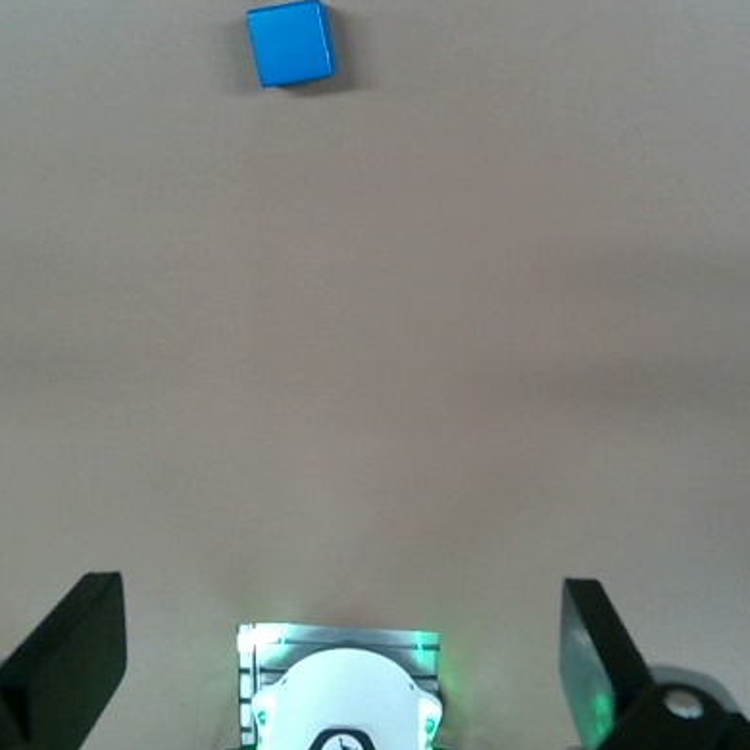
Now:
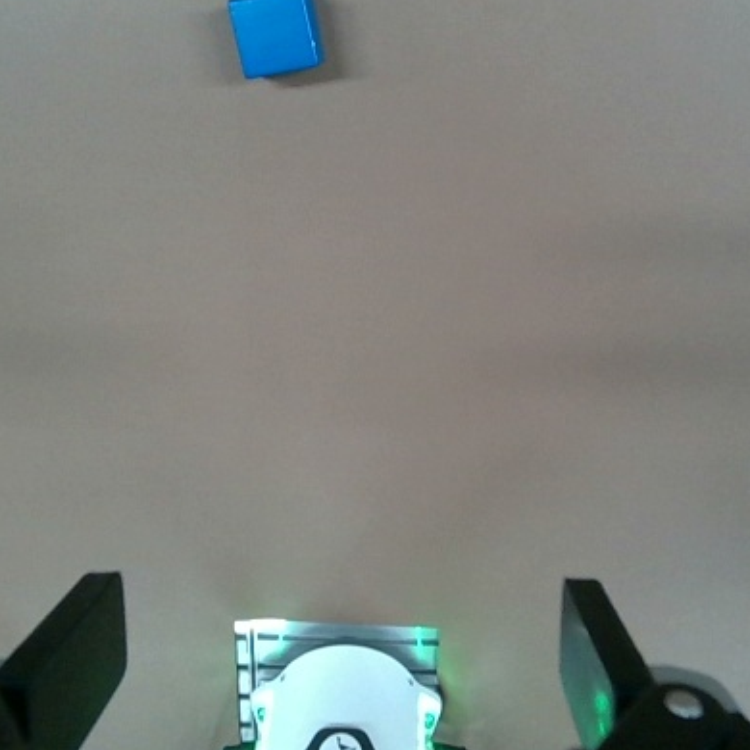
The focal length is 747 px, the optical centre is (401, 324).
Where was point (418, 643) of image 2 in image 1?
[419, 648]
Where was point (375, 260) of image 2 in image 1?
[383, 265]
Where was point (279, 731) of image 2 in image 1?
[281, 734]
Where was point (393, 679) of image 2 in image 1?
[394, 683]
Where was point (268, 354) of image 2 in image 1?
[276, 357]
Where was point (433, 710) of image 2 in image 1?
[434, 715]
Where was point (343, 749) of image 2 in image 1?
[345, 749]
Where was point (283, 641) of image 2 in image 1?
[285, 644]
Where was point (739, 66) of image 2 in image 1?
[736, 81]
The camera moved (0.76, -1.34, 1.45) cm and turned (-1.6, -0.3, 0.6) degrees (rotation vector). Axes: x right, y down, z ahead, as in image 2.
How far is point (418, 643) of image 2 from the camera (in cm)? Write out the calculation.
In image 1: (419, 648)
Lens distortion: small
With the camera's turn undone = (419, 648) rotated by (1.6, 0.3, -0.6) degrees = (426, 623)
Disparity in y = 623 − 643 = -20 px
Pixels from centre = 623 − 324 = 299 px
Depth = (focal length × move down − pixels from centre × move ahead) ÷ disparity = (747 × (-1.34) − 299 × 1.45) ÷ (-20) = (-1000.98 − 433.55) ÷ (-20) = -1434.53 ÷ (-20) = 71.7 cm
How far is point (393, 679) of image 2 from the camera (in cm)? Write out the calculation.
In image 1: (394, 683)
Lens distortion: small
With the camera's turn undone = (394, 683) rotated by (1.6, 0.3, -0.6) degrees = (402, 658)
Disparity in y = 658 − 679 = -21 px
Pixels from centre = 658 − 324 = 334 px
Depth = (focal length × move down − pixels from centre × move ahead) ÷ disparity = (747 × (-1.34) − 334 × 1.45) ÷ (-21) = (-1000.98 − 484.3) ÷ (-21) = -1485.28 ÷ (-21) = 70.7 cm
